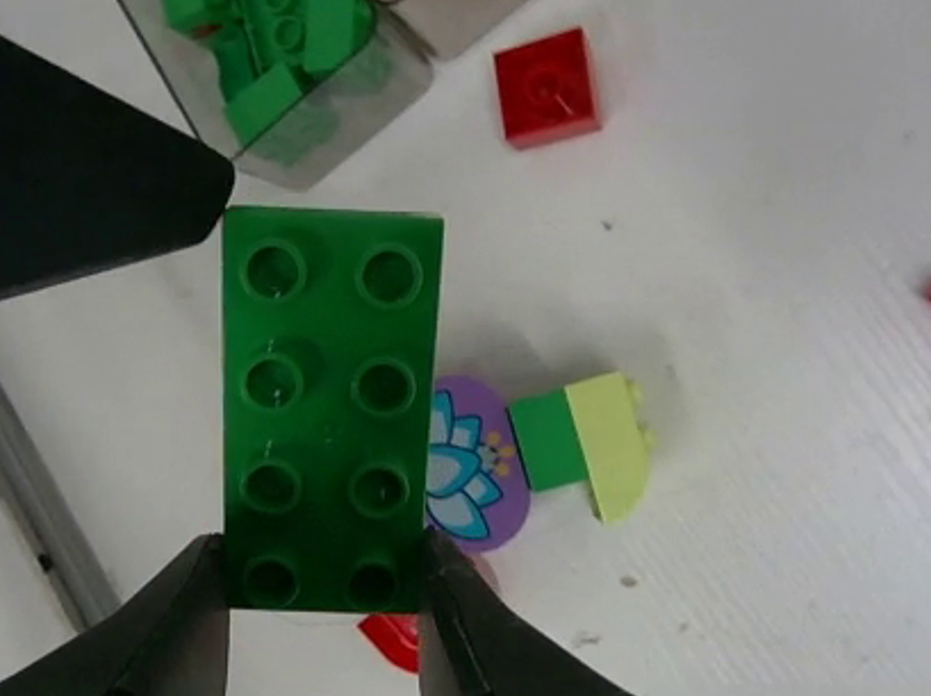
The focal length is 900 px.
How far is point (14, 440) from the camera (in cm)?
44.6
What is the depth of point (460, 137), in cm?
34.4
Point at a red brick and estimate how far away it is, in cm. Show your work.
Pixel: (547, 85)
Endpoints: (537, 39), (554, 142)
Apparent size = √((554 − 537)² + (142 − 39)²) = 104 px
Actual size ≈ 3.5 cm
Distance = focal length × actual size ÷ apparent size = 900 × 3.5 ÷ 104 = 30.3 cm
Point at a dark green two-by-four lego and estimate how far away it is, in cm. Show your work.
Pixel: (326, 408)
Endpoints: (315, 610), (334, 210)
Apparent size = √((334 − 315)² + (610 − 210)²) = 400 px
Actual size ≈ 6.1 cm
Distance = focal length × actual size ÷ apparent size = 900 × 6.1 ÷ 400 = 13.7 cm
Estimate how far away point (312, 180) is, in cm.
36.7
